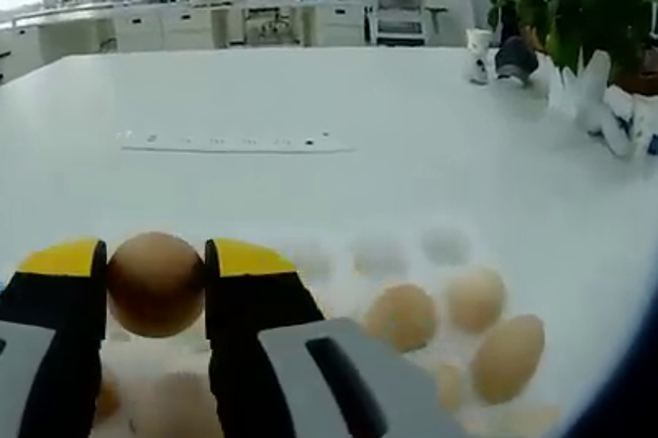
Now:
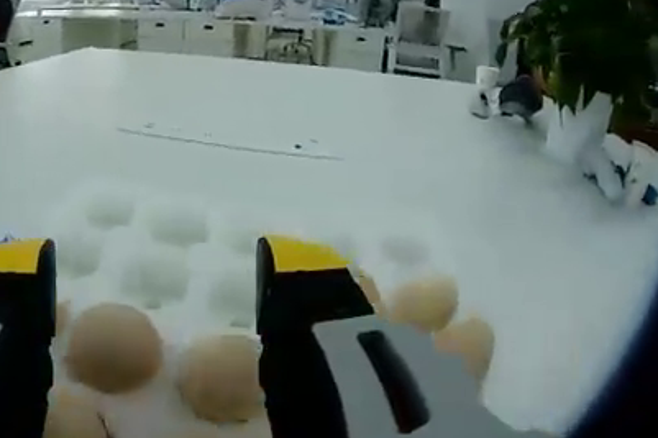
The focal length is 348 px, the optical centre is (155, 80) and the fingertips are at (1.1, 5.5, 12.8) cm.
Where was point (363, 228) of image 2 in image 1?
[396, 228]
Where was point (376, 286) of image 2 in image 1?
[424, 292]
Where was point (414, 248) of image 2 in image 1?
[454, 244]
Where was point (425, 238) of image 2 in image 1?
[460, 230]
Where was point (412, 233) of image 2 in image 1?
[445, 226]
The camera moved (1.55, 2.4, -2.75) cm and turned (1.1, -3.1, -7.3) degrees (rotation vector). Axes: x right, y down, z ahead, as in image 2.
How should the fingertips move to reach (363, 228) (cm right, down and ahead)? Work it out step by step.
Same point in image 1: (396, 228)
Lens distortion: too large to triangulate
Depth by eye ≈ 19.5 cm
Right of the camera ≈ 14.5 cm
Down from the camera ≈ 10.3 cm
From the fingertips = (right, down, depth) - fingertips = (14.5, 10.3, 19.5) - (1.1, 5.5, 12.8) = (13.4, 4.8, 6.7) cm
Between the fingers? no
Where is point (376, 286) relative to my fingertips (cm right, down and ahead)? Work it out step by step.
Same point in image 1: (424, 292)
Lens distortion: too large to triangulate
Depth by eye ≈ 13.9 cm
Right of the camera ≈ 12.3 cm
Down from the camera ≈ 11.4 cm
From the fingertips = (right, down, depth) - fingertips = (12.3, 11.4, 13.9) - (1.1, 5.5, 12.8) = (11.2, 5.9, 1.1) cm
Between the fingers? no
